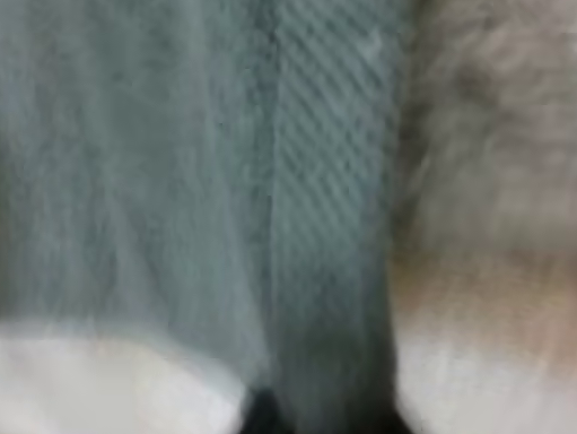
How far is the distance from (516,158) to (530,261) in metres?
0.021

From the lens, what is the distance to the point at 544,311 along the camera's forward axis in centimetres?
13.3

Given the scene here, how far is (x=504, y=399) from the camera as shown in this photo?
0.486 ft

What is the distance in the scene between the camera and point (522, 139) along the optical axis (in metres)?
0.122

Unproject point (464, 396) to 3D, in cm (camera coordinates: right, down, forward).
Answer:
(4.0, 4.1, 15.5)

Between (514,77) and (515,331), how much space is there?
5.2cm

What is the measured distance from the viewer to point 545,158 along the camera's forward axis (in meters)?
0.121

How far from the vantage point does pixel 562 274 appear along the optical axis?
0.128 m

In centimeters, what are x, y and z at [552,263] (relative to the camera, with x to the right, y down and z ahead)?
(4.9, 0.9, 12.8)

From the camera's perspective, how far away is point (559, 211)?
123mm

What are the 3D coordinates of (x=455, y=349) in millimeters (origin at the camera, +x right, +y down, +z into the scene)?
(37, 29, 151)

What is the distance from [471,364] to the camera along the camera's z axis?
0.493 feet

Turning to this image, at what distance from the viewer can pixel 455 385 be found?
15.6cm

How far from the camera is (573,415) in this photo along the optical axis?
0.138 m
